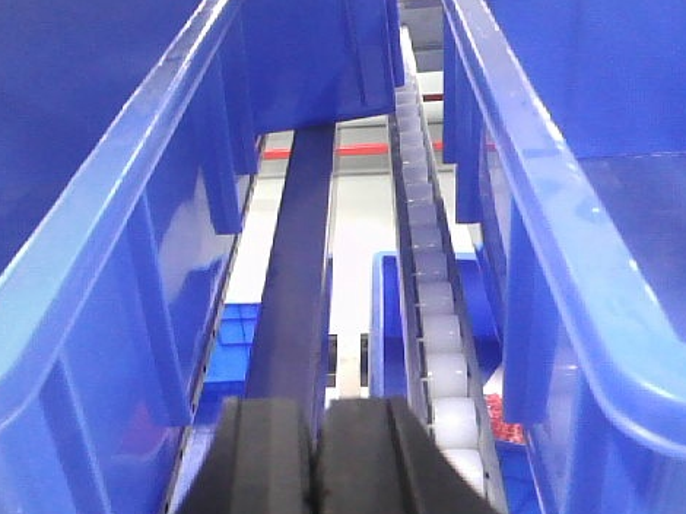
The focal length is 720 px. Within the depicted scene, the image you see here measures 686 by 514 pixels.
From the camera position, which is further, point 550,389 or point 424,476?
point 550,389

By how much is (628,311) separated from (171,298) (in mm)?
227

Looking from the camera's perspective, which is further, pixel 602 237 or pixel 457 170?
pixel 457 170

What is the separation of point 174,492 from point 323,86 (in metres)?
0.396

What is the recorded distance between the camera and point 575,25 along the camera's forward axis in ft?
1.830

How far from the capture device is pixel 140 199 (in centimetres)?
27.1

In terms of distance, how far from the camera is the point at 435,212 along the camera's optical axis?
1.805ft

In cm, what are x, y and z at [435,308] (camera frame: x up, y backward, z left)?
(-3.2, -45.7, -5.8)

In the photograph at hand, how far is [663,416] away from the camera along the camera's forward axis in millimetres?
151

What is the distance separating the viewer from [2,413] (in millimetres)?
165

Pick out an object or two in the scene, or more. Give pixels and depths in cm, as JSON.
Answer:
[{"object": "dark rail", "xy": [297, 263], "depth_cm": 47.5}]

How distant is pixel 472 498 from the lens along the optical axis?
0.282 ft

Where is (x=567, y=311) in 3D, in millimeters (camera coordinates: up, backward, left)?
(-14, -183, -55)

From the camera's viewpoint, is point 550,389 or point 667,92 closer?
point 550,389

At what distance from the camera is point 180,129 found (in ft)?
1.191

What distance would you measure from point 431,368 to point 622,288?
23.7 centimetres

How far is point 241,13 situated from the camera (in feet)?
1.865

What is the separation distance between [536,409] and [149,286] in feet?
0.545
